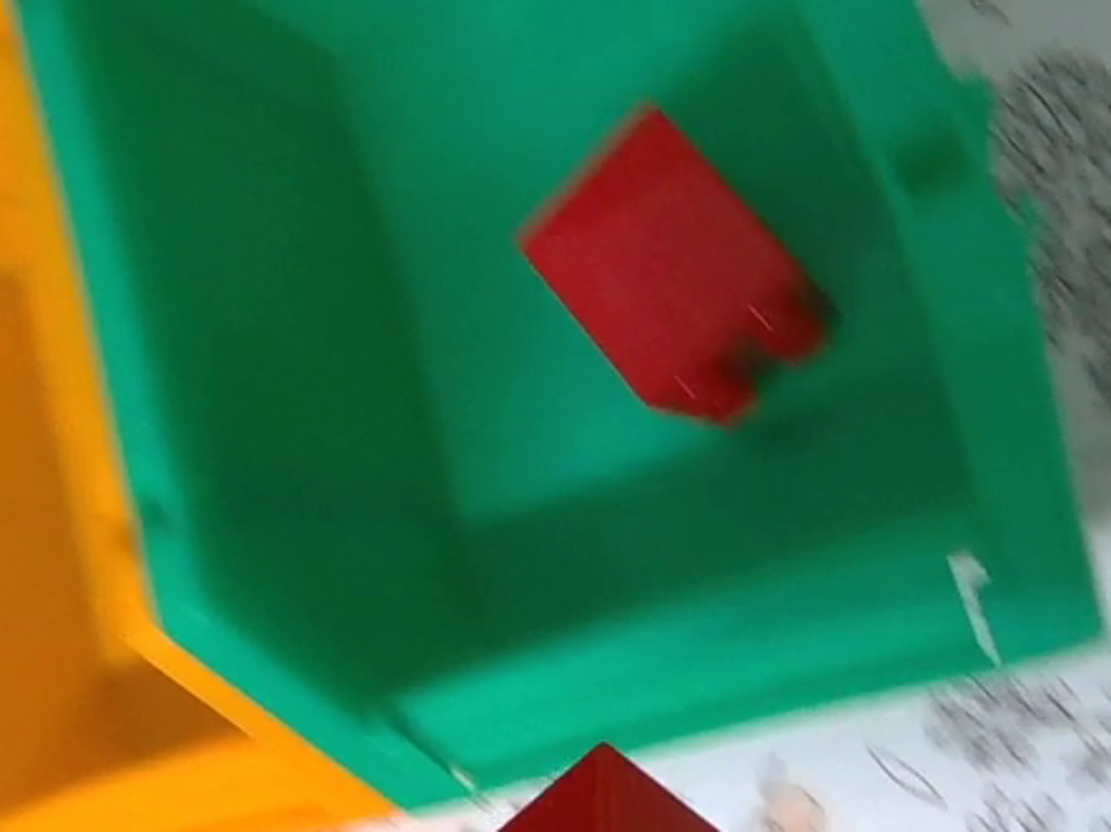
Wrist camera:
[request] With the gripper fingers opening to 3 inches, is the red lego at (675, 279) too wide to fit between them? Yes or no?
[reply] no
[request] For the green container at (475, 567), the stationary target, which direction must the red lego at (675, 279) be moved horizontally in the image?
[reply] left
[request] Tell me whether the red lego at (675, 279) needs to go down or up in the image to reach the green container at (475, 567).
[reply] down
